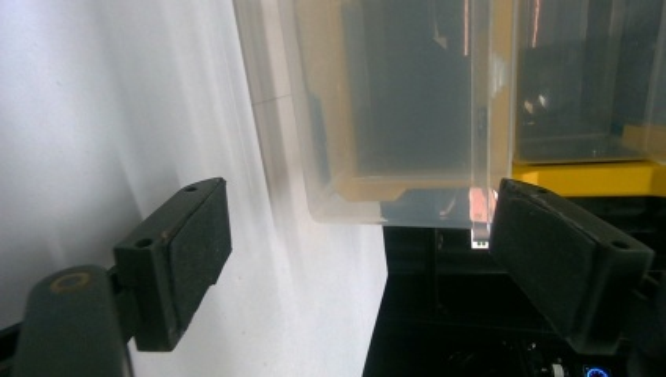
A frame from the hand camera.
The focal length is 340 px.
The range from the camera to the surface at (632,281) is 65 mm.
The range from the camera to the surface at (76,162) is 81 mm.
The range from the camera to the surface at (467,349) is 1174 mm.
The range from the camera to the surface at (161,332) is 64 mm.
The range from the camera to the surface at (154,354) is 87 mm.
The range from the camera to the surface at (344,303) is 298 mm.
Relative to the camera, the surface at (253,324) sits at a depth of 159 mm.
The real-world distance between the surface at (76,162) and the surface at (161,332) is approximately 48 mm.
